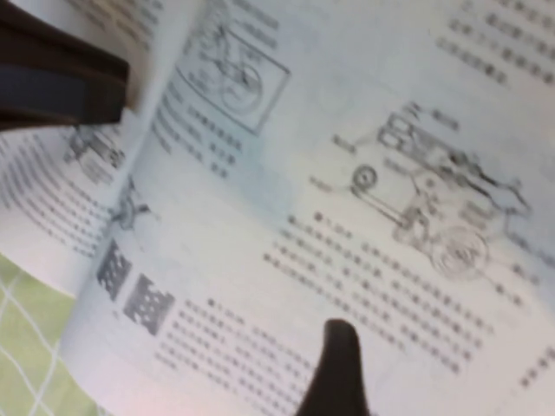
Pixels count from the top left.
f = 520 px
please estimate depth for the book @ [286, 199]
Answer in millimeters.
165 millimeters, roughly.
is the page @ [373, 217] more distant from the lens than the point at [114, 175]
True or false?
false
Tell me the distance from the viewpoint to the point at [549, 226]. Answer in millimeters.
It's about 142 millimeters away.
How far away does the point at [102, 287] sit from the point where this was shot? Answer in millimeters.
It's 213 millimeters away.
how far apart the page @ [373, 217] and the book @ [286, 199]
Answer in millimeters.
Around 28 millimeters.
